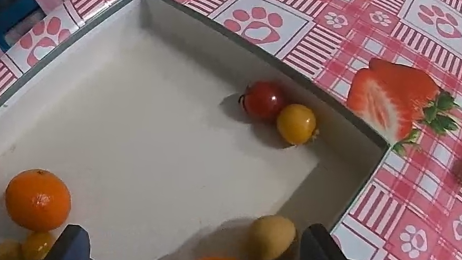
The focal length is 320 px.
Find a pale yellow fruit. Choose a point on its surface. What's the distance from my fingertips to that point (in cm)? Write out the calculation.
Where the fingertips would meet: at (196, 233), depth ~ 12.9 cm
Pale yellow fruit: at (271, 236), depth ~ 14.3 cm
Ahead = object depth - fingertip depth = 14.3 - 12.9 = 1.4 cm
Right of the fingertips ~ 3.5 cm
Down from the fingertips ~ 0.6 cm
Straight-line distance = sqrt(ahead**2 + right**2 + down**2) = sqrt(1.4**2 + 3.5**2 + 0.6**2) = 3.8 cm
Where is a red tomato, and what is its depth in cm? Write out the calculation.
Position in the image: (265, 99)
Edge pixels: (251, 117), (275, 83)
Span in the image = sqrt((275 - 251)**2 + (117 - 83)**2) = 42 px
Actual span ~ 2.5 cm
Distance from the camera = focal length * actual span / span in the image = 320 * 2.5 / 42 = 19.0 cm
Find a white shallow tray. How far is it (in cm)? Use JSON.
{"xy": [160, 16], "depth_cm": 23.8}
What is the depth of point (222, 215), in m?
0.175
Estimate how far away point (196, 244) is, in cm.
17.0
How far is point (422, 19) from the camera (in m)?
0.219
